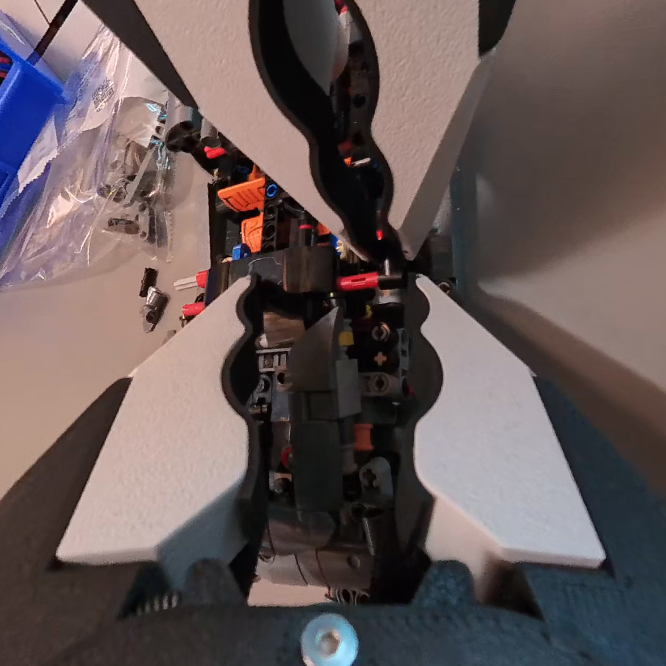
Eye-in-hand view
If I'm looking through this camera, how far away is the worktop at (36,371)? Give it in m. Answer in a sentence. From the lens, the worktop at (36,371) is about 0.290 metres away.
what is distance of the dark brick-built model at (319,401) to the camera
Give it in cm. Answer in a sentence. The dark brick-built model at (319,401) lies at roughly 13.0 centimetres from the camera.
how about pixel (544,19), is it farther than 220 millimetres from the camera No.
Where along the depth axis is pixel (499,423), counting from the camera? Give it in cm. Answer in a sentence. The depth of pixel (499,423) is 8.2 centimetres.
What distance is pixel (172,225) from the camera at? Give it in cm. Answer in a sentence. Pixel (172,225) has a depth from the camera of 25.0 centimetres.
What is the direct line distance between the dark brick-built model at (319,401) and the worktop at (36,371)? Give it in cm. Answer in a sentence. As the crow flies, the dark brick-built model at (319,401) to the worktop at (36,371) is 24.5 centimetres.
